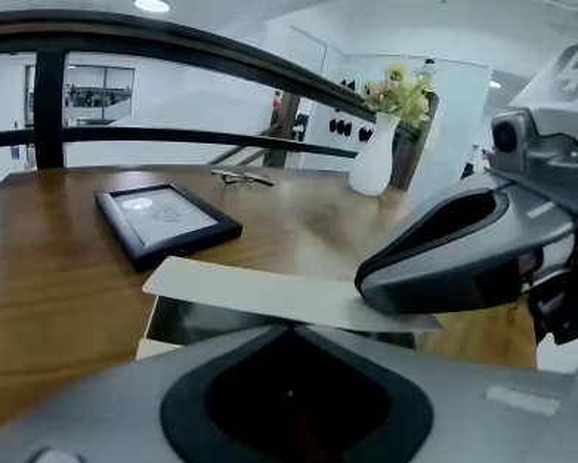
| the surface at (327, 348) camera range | 0.3 feet |
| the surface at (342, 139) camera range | 12.4 feet |
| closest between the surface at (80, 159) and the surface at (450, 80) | the surface at (80, 159) |
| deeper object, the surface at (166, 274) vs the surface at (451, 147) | the surface at (451, 147) |
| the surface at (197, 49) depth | 1.2 feet |
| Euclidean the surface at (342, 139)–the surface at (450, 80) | 6.6 feet |
